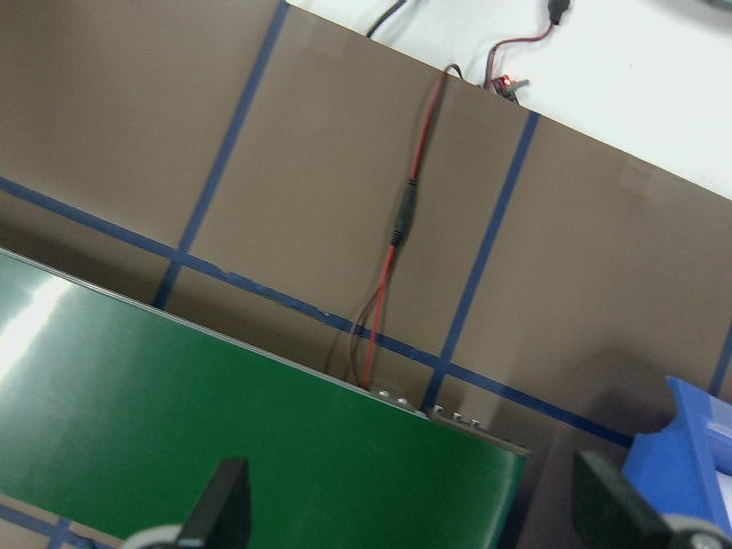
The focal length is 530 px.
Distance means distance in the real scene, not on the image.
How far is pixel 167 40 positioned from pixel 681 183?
0.468 meters

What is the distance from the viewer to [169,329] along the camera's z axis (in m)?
0.370

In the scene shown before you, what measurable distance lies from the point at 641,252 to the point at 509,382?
166mm

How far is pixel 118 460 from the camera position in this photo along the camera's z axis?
36.2 centimetres

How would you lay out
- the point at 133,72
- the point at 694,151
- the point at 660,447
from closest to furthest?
the point at 660,447 < the point at 133,72 < the point at 694,151

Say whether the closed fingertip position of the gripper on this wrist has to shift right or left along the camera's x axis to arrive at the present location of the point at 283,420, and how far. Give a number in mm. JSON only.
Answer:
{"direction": "left", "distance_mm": 72}

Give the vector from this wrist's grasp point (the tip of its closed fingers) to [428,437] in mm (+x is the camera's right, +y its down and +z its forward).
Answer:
(31, 58, 219)

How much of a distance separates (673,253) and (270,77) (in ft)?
1.269

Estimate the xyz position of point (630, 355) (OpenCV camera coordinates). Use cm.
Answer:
(23.0, 7.1, 46.6)

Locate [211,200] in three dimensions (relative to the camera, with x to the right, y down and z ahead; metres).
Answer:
(-0.132, -0.062, 0.446)

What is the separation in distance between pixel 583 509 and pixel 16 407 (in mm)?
369

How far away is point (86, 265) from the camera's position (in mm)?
436

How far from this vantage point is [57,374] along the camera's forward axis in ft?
1.190

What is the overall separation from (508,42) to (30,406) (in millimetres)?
501

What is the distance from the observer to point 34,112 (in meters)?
0.439

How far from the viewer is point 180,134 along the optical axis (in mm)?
447

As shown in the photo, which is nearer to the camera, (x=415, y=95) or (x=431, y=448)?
(x=431, y=448)

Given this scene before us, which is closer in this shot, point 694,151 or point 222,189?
point 222,189

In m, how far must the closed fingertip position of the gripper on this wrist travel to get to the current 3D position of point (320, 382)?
0.221

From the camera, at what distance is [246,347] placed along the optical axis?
0.376 meters

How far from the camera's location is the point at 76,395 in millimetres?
363

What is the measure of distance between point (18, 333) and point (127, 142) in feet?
0.576

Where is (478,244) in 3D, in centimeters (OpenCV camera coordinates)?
(9.6, -2.6, 46.1)

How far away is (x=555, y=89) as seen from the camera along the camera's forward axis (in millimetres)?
509

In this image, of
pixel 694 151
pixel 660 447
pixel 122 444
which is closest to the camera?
pixel 122 444

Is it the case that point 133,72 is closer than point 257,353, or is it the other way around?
point 257,353

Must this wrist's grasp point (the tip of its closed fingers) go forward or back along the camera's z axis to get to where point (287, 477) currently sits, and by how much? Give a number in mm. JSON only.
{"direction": "forward", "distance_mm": 211}
